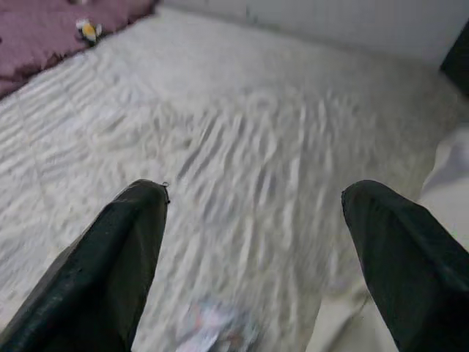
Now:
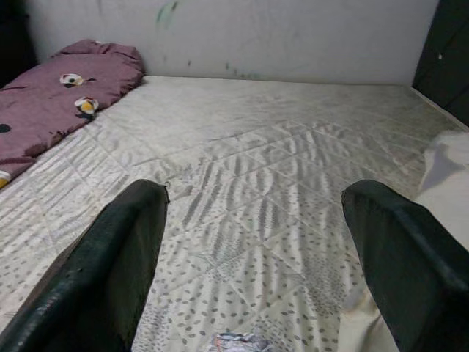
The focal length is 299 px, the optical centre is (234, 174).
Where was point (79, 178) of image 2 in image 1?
[73, 110]
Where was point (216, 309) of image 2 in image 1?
[198, 271]
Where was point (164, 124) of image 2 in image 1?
[171, 65]
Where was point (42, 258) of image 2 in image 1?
[26, 190]
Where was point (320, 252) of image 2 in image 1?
[312, 231]
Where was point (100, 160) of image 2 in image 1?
[98, 93]
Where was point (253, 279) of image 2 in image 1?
[240, 248]
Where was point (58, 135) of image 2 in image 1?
[54, 57]
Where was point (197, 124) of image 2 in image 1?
[206, 71]
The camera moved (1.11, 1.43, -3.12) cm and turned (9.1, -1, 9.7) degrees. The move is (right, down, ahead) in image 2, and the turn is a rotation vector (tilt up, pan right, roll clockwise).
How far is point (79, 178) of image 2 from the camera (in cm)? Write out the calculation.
Match in image 1: (73, 110)
Lens distortion: small
Corrected for the turn = (73, 110) rotated by (-9.1, 1, -9.7) degrees = (78, 185)
Disparity in y = 185 - 178 = 7 px, too small to triangulate
Depth by eye: about 67.2 cm
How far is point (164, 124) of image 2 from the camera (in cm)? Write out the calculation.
Match in image 1: (171, 65)
Lens distortion: small
Corrected for the turn = (171, 65) rotated by (-9.1, 1, -9.7) degrees = (166, 127)
Disparity in y = 127 - 124 = 3 px, too small to triangulate
Depth by eye: about 92.7 cm
